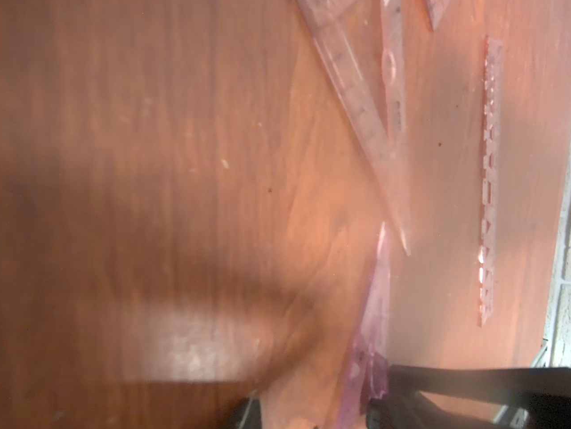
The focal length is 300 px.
To grab the slim stencil ruler @ x=491, y=179, do I steer left or right? Answer: right
How far must I push the gripper forward so the fingertips line up with the slim stencil ruler @ x=491, y=179? Answer: 0.160 m
Please check if the fingers are aligned to the set square @ x=369, y=331 within 0.037 m. Write 1 for yes and 0 for no. Answer: 1
Along the gripper's forward direction, how far do the fingertips have left to the set square @ x=369, y=331? Answer: 0.043 m
My camera shows the slim stencil ruler @ x=491, y=179; should I move up or down in this frame to point straight at it? Answer: up
